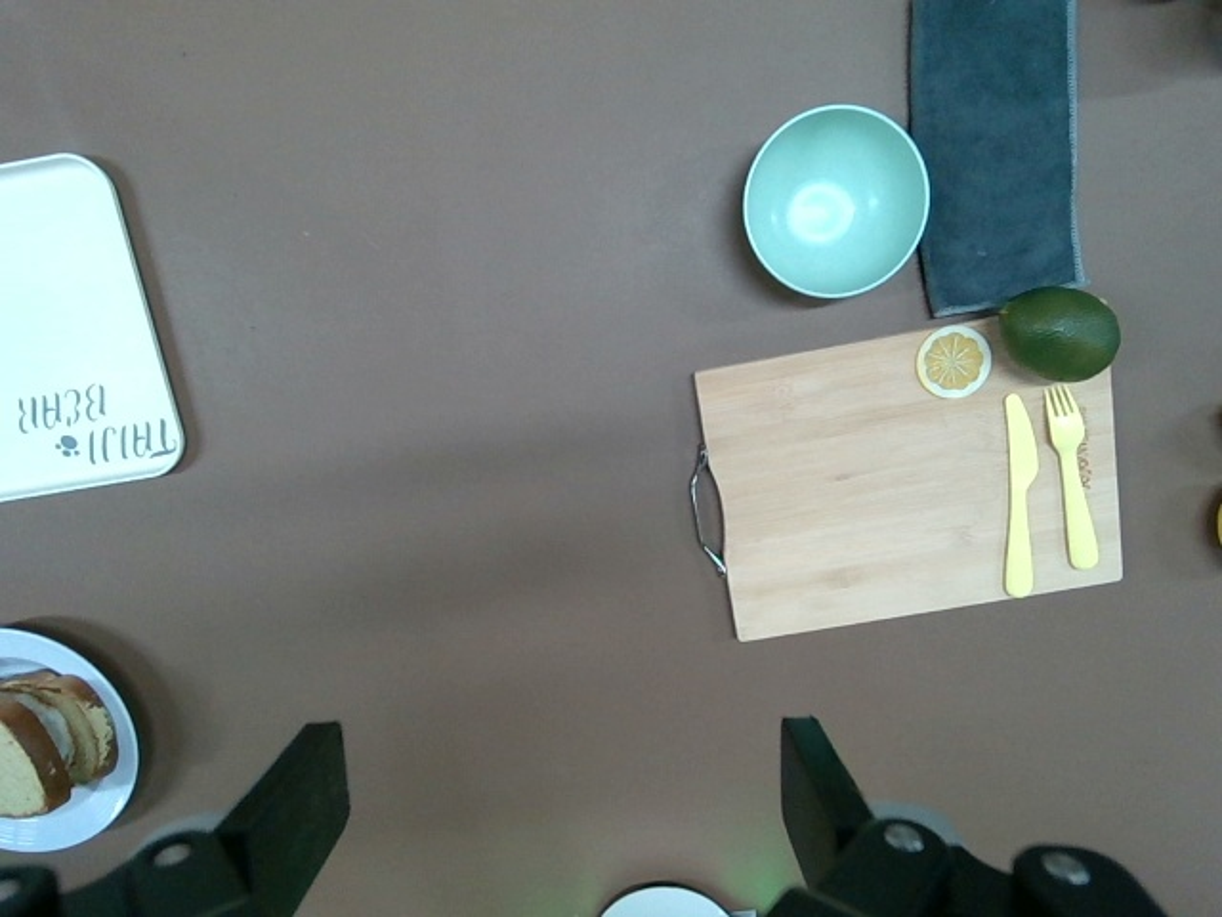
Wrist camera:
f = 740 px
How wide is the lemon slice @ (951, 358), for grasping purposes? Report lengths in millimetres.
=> roughly 58 millimetres
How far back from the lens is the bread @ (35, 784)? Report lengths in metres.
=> roughly 0.592 metres
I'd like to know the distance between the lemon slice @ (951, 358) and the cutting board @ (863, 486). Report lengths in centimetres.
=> roughly 12.3 centimetres
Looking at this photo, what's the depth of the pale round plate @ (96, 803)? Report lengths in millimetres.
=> roughly 669 millimetres
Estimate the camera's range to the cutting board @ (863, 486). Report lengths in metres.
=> roughly 0.610 metres
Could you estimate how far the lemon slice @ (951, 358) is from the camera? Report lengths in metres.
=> roughly 0.586 metres
